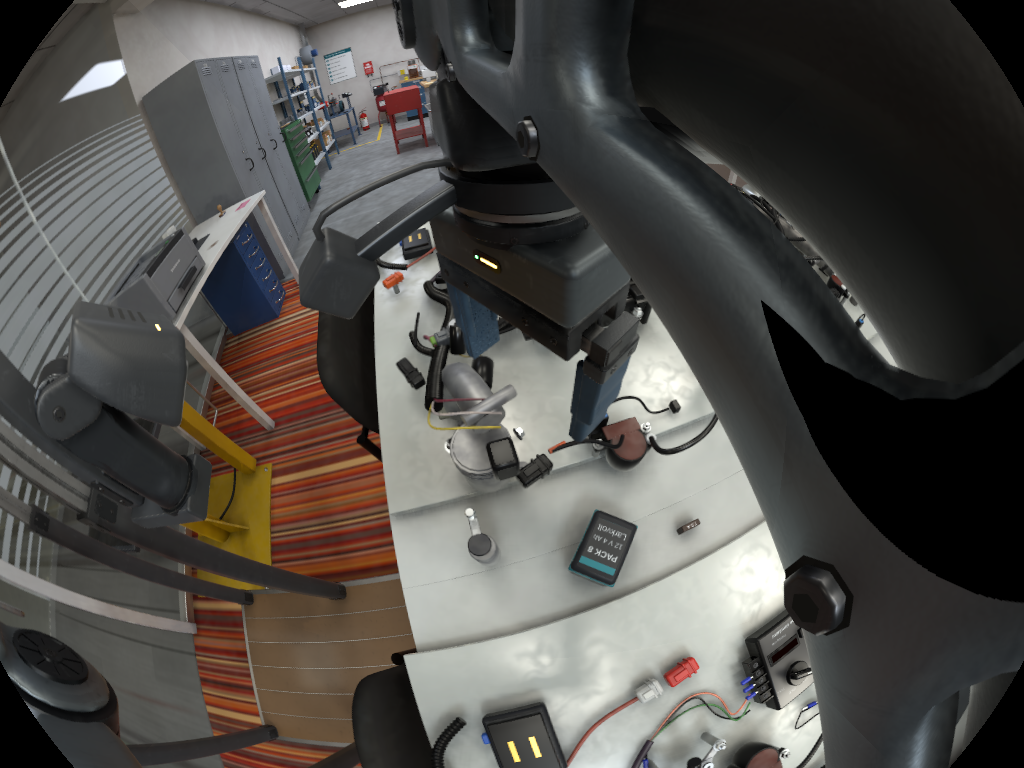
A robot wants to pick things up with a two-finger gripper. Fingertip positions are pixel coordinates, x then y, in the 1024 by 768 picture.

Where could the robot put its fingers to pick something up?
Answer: [[571, 538], [628, 562]]

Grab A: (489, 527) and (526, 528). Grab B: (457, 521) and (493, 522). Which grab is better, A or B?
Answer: B

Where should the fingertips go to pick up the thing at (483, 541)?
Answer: [[460, 537], [501, 534]]

